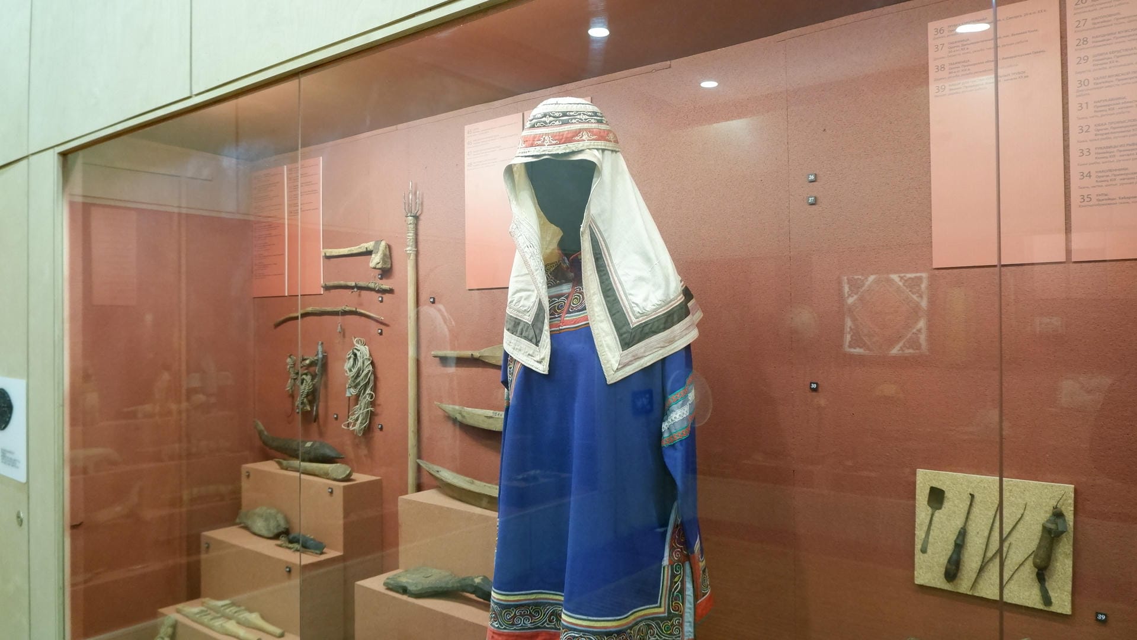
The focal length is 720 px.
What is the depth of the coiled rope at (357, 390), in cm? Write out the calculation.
Edges: (361, 338), (357, 435)
Actual size ≈ 33.3 cm
Size in the image = √((361 − 357)² + (435 − 338)²) = 97 px
Depth = focal length × actual size / size in the image = 720 × 33.3 / 97 = 247.2 cm
